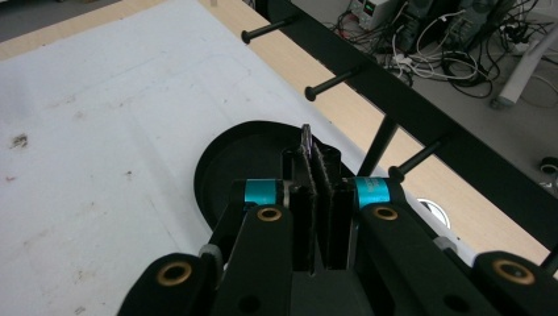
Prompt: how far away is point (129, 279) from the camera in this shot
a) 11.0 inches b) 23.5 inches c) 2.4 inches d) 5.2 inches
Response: a

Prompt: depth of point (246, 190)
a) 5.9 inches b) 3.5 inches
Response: b

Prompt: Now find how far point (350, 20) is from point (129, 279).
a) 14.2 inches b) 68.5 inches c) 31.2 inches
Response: b

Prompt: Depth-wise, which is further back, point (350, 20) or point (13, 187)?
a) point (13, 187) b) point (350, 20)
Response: b

